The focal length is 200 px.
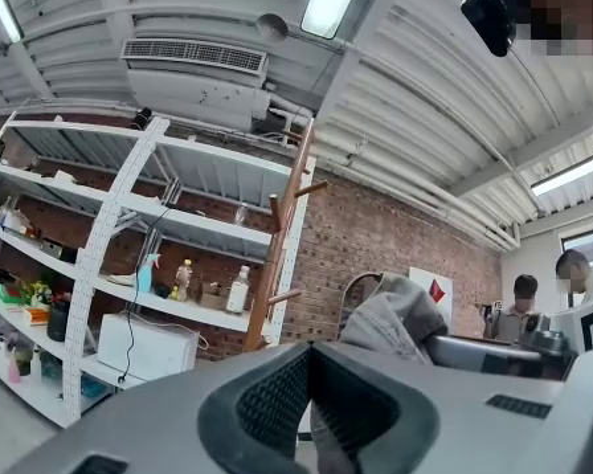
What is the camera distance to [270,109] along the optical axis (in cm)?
150.3

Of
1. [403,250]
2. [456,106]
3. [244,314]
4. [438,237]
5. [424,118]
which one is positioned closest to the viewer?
[244,314]

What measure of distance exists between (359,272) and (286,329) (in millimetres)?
837

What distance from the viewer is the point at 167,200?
4.762ft

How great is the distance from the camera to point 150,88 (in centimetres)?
134.2

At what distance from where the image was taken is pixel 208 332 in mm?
1343

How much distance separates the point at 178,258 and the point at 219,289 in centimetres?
64.7

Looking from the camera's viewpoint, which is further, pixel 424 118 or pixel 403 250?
pixel 403 250

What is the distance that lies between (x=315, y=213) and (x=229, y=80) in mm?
1352

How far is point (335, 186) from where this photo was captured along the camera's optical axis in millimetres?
1988

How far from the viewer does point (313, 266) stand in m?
1.69

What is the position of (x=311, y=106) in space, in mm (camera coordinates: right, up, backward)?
(133, 1234, -1708)

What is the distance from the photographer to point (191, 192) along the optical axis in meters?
1.59

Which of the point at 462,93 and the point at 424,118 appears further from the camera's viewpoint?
the point at 424,118

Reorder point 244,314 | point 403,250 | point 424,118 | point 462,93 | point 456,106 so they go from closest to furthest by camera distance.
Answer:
1. point 244,314
2. point 462,93
3. point 456,106
4. point 424,118
5. point 403,250

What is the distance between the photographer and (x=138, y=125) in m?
1.04

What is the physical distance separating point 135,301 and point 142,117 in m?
1.17

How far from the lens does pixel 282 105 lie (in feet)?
5.09

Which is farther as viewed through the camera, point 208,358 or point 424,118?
point 424,118

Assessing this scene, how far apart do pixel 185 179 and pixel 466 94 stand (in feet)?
7.70

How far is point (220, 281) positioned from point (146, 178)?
3.591 ft

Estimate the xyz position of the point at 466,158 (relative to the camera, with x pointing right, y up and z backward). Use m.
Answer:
(1.835, 0.885, -1.693)

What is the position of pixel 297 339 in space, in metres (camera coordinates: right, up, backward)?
(0.000, -0.822, -1.486)
